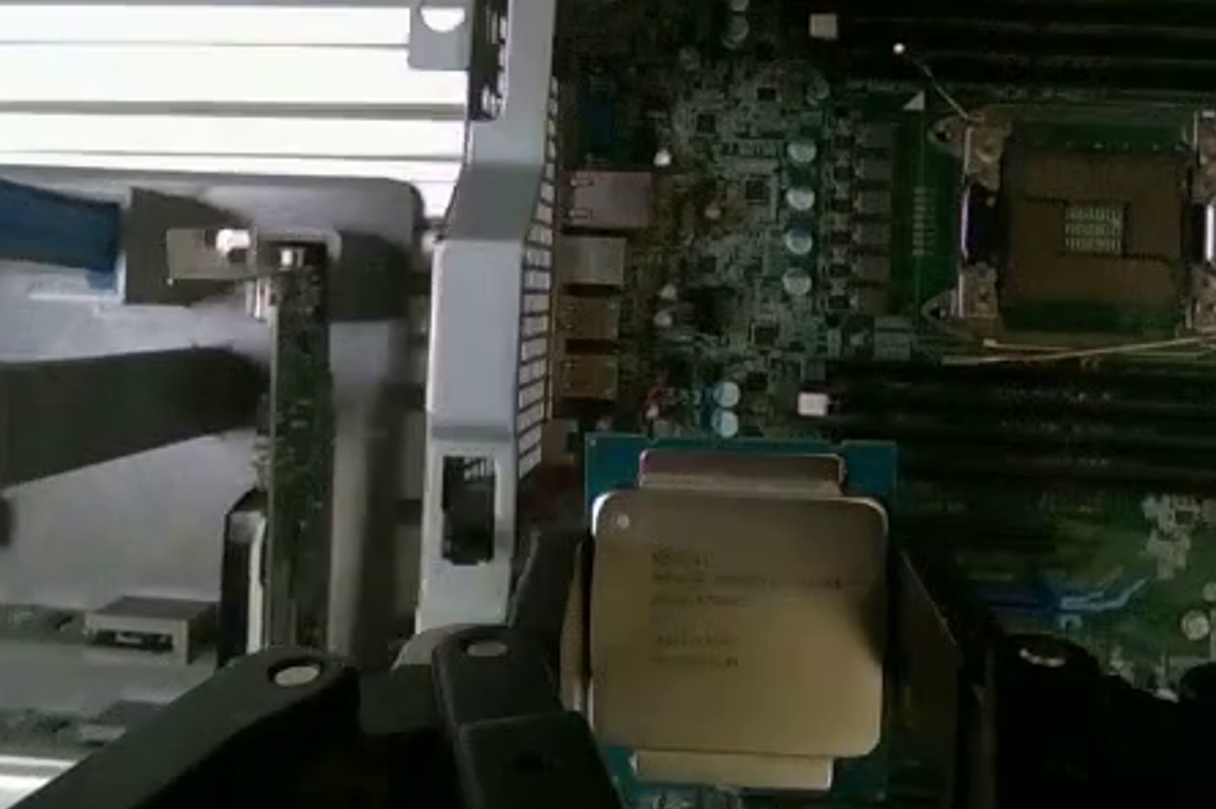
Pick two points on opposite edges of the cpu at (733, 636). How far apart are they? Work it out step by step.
Real size: about 4.3 cm
Edge pixels: (728, 787), (740, 443)
Apparent size = sqrt((740 - 728)^2 + (787 - 443)^2) = 344 px
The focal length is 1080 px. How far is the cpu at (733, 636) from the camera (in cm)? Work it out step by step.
Distance = focal length * real size / apparent size = 1080 * 4.3 / 344 = 13.5 cm
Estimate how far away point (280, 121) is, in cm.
38.1
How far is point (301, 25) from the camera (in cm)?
38.1
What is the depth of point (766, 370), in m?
0.342
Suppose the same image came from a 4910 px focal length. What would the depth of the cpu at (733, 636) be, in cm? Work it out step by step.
Distance = focal length * real size / apparent size = 4910 * 4.3 / 344 = 61.4 cm
